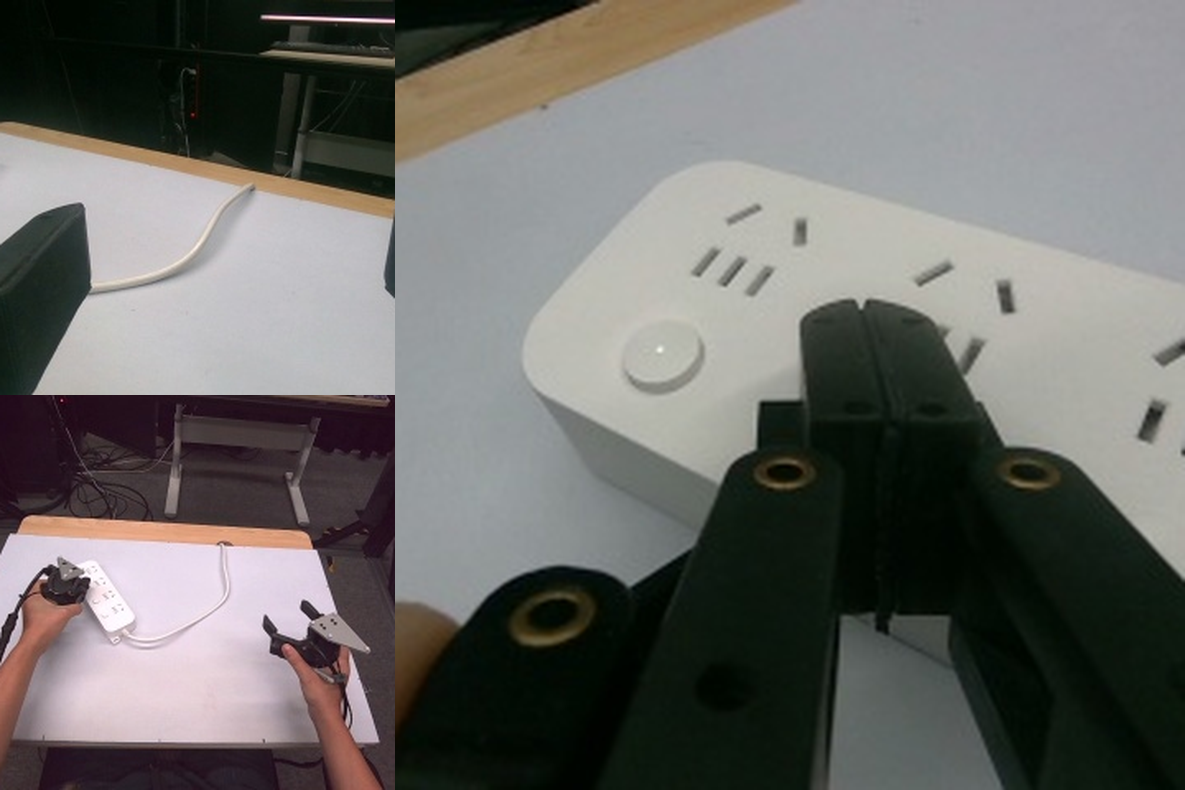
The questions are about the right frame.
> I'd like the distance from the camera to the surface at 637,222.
It's roughly 0.156m from the lens.
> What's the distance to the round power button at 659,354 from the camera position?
About 0.131m.
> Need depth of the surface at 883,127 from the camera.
The surface at 883,127 sits about 0.207m away.
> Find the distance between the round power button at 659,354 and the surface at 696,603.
That's roughly 0.078m.
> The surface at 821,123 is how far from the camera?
Around 0.213m.
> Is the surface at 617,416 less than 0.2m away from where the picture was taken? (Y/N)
Y
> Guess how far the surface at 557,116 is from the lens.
It's about 0.242m away.
